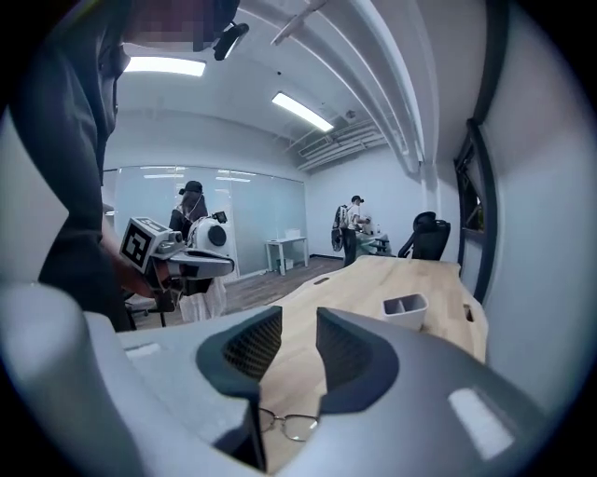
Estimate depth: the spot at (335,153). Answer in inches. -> Approximately 139 inches.
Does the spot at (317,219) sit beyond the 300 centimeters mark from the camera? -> Yes.
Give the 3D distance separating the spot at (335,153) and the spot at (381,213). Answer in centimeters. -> Approximately 208 centimeters.
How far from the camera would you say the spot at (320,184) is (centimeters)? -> Approximately 440 centimeters.
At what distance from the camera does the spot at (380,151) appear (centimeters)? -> Approximately 306 centimeters.
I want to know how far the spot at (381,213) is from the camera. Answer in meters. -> Approximately 3.18 meters.
